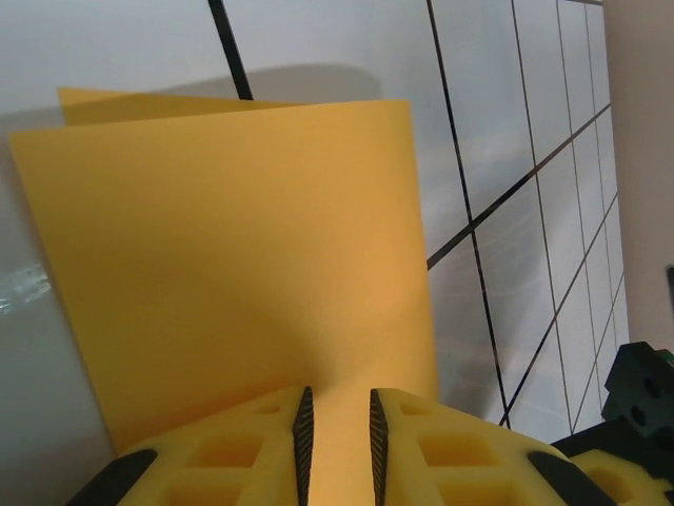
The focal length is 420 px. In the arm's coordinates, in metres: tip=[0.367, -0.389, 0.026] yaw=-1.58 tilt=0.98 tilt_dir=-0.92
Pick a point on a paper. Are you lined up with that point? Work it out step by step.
Paper: at (237, 258)
Going straight down, the gripper lands at: (305, 398)
Offset right in the picture ≈ -0.021 m
Offset up in the picture ≈ 0.033 m
Picture right, in the arm's axes = (cos(yaw), sin(yaw)) = (cos(-1.58), sin(-1.58)) = (-0.009, -1.000)
Picture up, in the arm's axes = (-sin(yaw), cos(yaw)) = (1.000, -0.009)
Move = offset right × picture right + offset up × picture up = -0.021 × (-0.009, -1.000) + 0.033 × (1.000, -0.009) = (0.033, 0.021) m
Target = tip + move = (0.367, -0.389) + (0.033, 0.021) = (0.400, -0.368) m
Distance to move = √(0.033² + 0.021²) = 0.039 m
Lined up (within 0.02 m)? 0.039 ≥ 0.02, so no
